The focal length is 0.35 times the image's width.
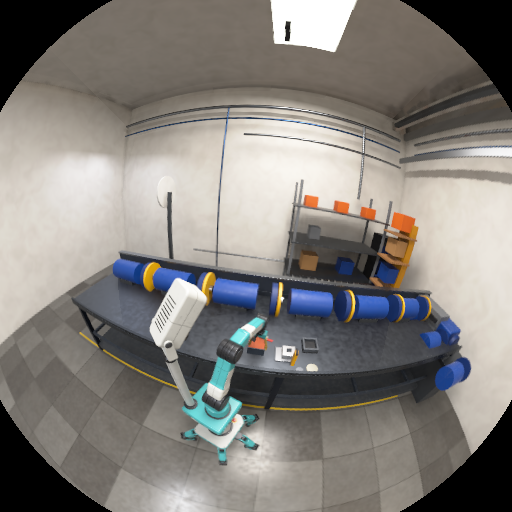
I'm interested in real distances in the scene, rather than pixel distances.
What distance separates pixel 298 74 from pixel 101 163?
16.124ft

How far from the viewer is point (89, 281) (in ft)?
9.622

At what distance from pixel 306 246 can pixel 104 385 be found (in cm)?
440.6

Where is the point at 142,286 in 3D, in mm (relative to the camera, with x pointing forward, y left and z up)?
(1721, 1300, -349)

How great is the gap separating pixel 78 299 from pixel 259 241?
3.563 m

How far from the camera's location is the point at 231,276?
1977 millimetres

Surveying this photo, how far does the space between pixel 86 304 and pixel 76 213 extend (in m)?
2.951

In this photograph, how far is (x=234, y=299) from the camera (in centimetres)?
163.4

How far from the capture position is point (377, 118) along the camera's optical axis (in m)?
2.563

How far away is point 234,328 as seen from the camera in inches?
57.61

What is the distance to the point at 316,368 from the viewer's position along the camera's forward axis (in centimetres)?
108.5

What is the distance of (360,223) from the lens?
3.540 meters

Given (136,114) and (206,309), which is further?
(136,114)

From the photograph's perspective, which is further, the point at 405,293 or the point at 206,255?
the point at 206,255

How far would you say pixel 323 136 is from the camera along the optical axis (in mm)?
2995

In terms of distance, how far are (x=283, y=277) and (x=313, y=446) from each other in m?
1.922

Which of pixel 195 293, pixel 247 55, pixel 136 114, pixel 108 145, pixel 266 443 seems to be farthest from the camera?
pixel 136 114

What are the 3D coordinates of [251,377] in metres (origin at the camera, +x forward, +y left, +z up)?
(1.653, 0.050, -1.355)

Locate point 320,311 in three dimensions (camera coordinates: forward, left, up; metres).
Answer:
(1.574, -0.622, -0.536)

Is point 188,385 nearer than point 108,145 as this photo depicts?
Yes

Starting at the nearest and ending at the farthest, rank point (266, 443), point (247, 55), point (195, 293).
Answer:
point (195, 293) → point (266, 443) → point (247, 55)

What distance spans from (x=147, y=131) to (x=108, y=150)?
1175 millimetres

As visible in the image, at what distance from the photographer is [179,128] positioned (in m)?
3.216
